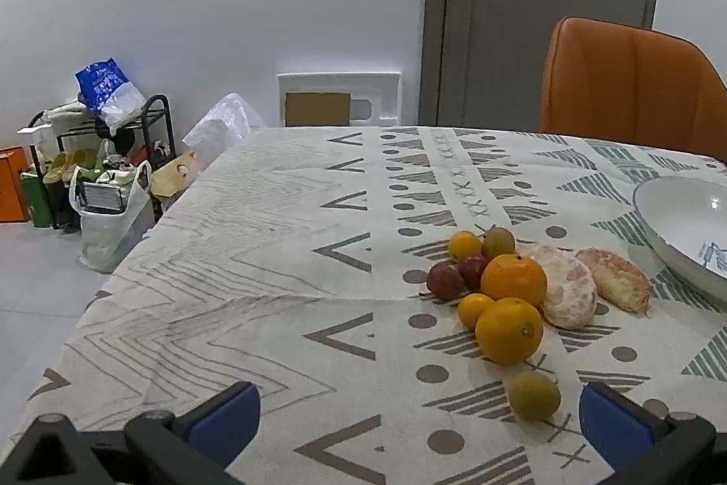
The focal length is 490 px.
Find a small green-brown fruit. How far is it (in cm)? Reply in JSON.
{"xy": [534, 394], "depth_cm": 23.8}
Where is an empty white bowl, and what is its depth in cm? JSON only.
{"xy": [675, 207], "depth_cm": 42.8}
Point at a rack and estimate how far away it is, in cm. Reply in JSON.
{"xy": [161, 111], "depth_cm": 159.3}
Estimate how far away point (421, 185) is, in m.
0.464
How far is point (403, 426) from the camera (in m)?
0.237
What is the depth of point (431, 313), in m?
0.314
